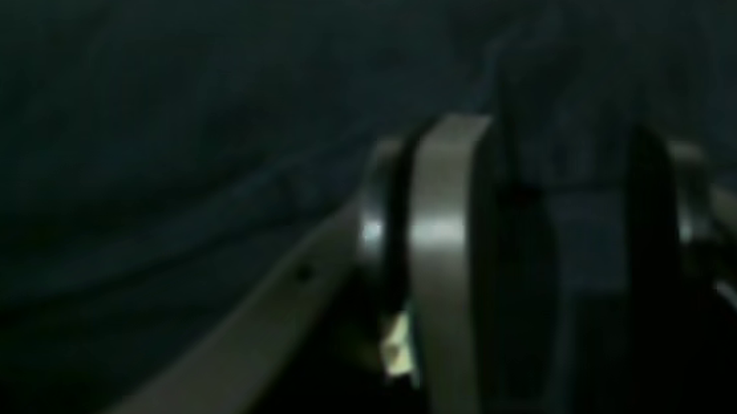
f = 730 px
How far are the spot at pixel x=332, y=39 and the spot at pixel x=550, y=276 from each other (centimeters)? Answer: Approx. 7.0 centimeters
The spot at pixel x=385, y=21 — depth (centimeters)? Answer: Approx. 16.2 centimeters
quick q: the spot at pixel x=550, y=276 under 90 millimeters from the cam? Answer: No
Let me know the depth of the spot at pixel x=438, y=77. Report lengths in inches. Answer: Approx. 6.2 inches
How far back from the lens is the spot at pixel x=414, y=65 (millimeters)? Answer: Approx. 160 millimeters
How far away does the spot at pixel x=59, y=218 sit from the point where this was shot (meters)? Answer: Approx. 0.168 meters
